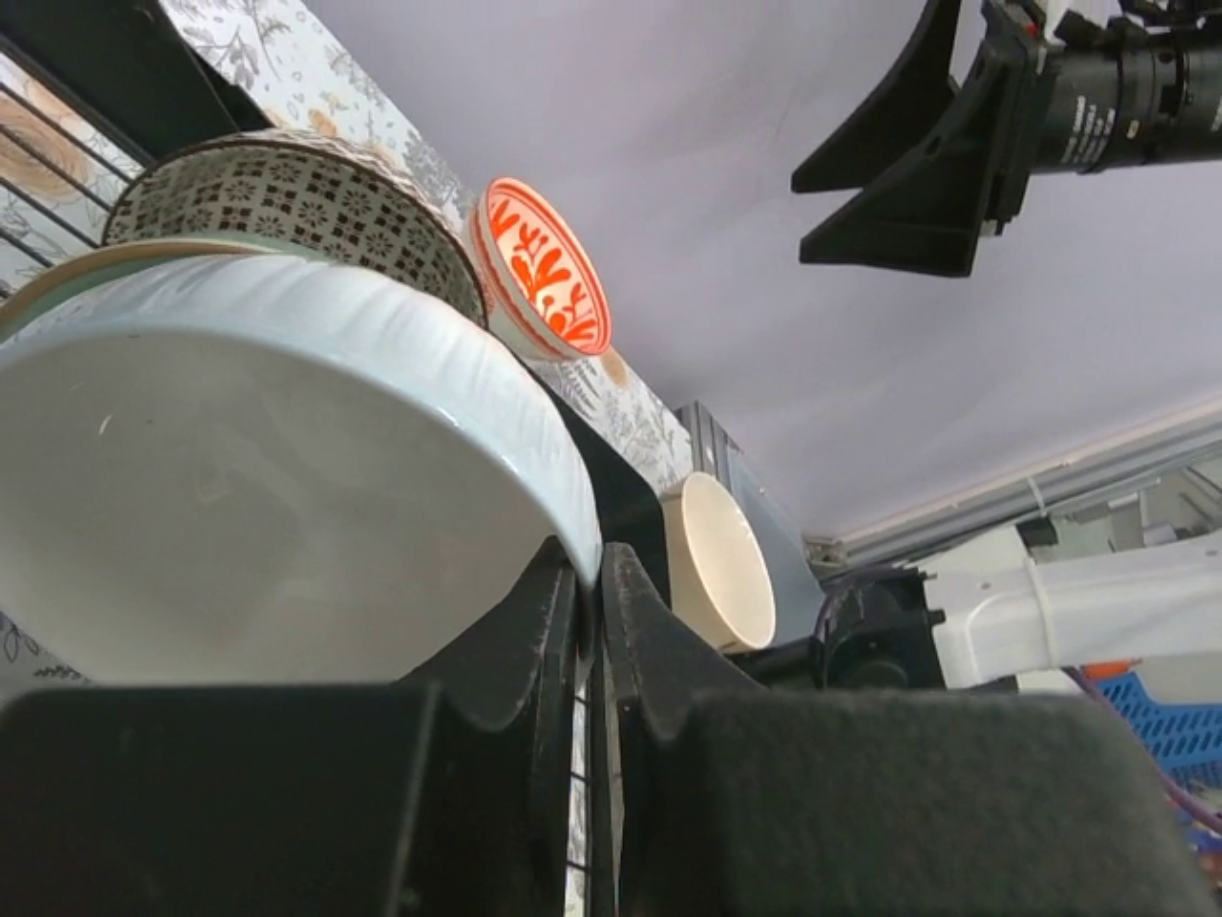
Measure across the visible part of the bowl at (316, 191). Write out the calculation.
True span ≈ 8.7 cm
Edge pixels: (144, 173), (460, 244)
Apparent span = √((460 - 144)² + (244 - 173)²) = 324 px
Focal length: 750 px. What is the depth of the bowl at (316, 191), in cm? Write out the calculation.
Distance = focal length · true span / apparent span = 750 · 8.7 / 324 = 20.1 cm
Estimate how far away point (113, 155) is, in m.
0.281
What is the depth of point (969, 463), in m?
0.791
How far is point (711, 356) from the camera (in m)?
0.686
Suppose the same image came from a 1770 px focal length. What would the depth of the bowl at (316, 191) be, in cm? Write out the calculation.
Distance = focal length · true span / apparent span = 1770 · 8.7 / 324 = 47.5 cm
